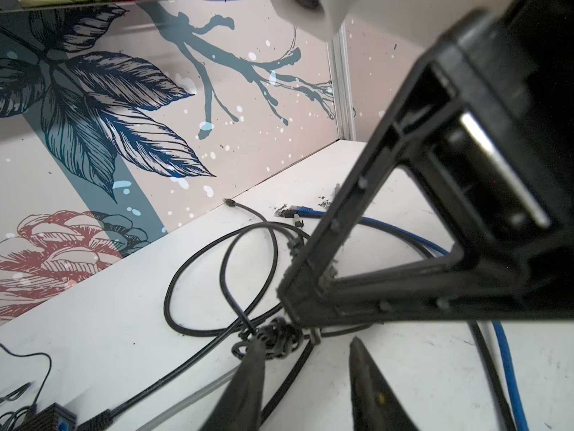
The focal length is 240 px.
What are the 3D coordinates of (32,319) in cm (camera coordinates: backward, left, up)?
(-38.4, 37.0, -14.1)

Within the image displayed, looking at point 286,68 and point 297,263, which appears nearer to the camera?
point 297,263

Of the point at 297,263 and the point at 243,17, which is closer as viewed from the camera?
the point at 297,263

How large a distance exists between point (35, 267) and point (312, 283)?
0.556m

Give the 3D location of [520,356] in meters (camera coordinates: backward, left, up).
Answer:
(-0.181, -0.186, -0.105)

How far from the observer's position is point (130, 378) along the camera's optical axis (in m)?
0.261

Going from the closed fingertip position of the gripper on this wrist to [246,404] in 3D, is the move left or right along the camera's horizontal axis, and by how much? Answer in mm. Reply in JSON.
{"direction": "left", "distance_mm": 17}

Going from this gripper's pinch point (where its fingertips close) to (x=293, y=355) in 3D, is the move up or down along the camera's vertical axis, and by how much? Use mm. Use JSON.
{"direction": "down", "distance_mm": 74}

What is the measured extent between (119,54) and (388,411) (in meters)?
0.571

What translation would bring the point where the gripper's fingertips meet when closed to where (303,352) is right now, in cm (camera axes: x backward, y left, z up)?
(-13.2, -1.0, -7.0)

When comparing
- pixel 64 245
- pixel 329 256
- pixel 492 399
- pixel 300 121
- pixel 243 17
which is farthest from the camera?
pixel 300 121

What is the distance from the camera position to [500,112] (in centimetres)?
4.6

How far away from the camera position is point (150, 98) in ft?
1.545

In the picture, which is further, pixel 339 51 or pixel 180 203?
pixel 339 51

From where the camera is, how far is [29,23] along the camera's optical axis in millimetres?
366

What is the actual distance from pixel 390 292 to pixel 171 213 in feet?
1.785

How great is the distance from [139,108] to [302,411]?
513 millimetres

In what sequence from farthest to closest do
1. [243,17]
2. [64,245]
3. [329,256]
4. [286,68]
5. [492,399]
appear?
[286,68] → [243,17] → [64,245] → [492,399] → [329,256]

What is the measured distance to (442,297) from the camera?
60 millimetres

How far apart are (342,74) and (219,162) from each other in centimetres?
42.3

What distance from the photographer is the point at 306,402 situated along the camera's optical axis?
0.650 ft

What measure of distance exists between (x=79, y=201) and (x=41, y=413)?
1.072ft

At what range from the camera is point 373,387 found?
0.225ft

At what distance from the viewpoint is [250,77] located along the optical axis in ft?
1.862

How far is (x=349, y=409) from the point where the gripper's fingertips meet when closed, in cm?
13.6

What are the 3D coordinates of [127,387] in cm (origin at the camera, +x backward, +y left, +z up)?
(-25.3, 15.5, -15.8)

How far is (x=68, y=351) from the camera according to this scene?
1.027 feet
